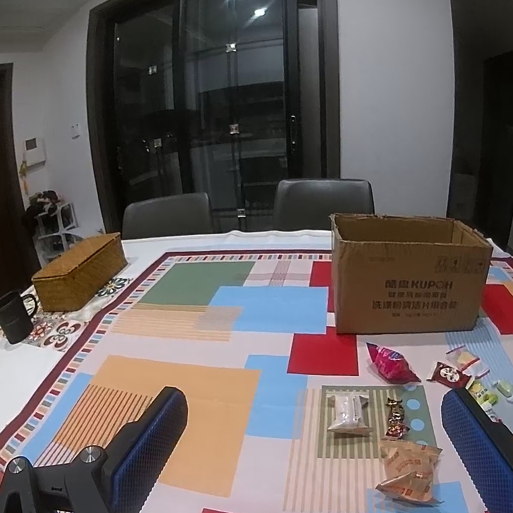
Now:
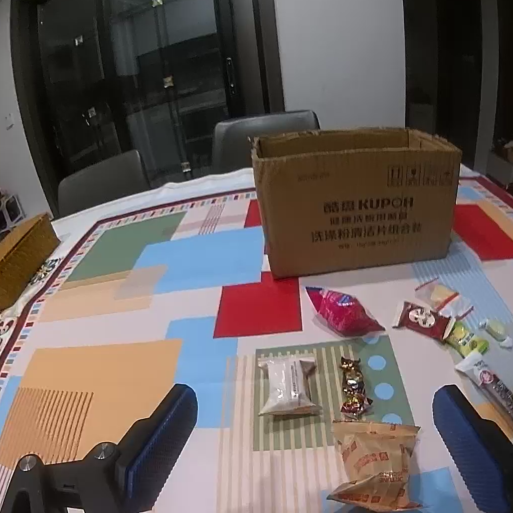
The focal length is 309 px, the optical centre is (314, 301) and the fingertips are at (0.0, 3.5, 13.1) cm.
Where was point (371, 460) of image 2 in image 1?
[409, 463]
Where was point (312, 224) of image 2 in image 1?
[374, 295]
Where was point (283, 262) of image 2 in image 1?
[347, 321]
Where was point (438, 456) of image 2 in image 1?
[452, 473]
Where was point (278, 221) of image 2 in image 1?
[349, 290]
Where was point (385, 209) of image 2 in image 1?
[430, 289]
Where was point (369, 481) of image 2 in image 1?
[407, 476]
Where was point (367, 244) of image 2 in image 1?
[413, 315]
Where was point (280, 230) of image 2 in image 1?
[349, 297]
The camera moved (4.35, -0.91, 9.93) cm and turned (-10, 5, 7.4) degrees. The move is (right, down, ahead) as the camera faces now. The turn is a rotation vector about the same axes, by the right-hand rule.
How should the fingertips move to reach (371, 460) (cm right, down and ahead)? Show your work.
Same point in image 1: (409, 463)
Lens distortion: too large to triangulate
Depth: about 17.8 cm
Right of the camera: about 3.7 cm
Down from the camera: about 10.2 cm
From the fingertips = (right, down, depth) - fingertips = (3.7, 10.2, 17.8) - (0.0, 3.5, 13.1) = (3.7, 6.7, 4.7) cm
If I closed now, would that point be between the fingertips? no
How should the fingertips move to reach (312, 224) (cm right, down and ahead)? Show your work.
Same point in image 1: (374, 295)
Lens distortion: small
Without the rotation = (374, 295) rotated by (10, -5, -7.4) degrees = (343, 235)
Parallax in x = 343 - 312 = 31 px
Pixels from centre = 343 - 314 = 29 px
Depth = (focal length * move right - pixels from centre * move ahead) / parallax = (309 * 4.35 - 29 * 9.93) / 31 = (1344.15 - 287.97) / 31 = 1056.18 / 31 = 34.1 cm
Right of the camera: about -0.2 cm
Down from the camera: about -8.8 cm
From the fingertips = (right, down, depth) - fingertips = (-0.2, -8.8, 34.1) - (0.0, 3.5, 13.1) = (-0.2, -12.3, 21.0) cm
If I closed now, would that point be between the fingertips? no
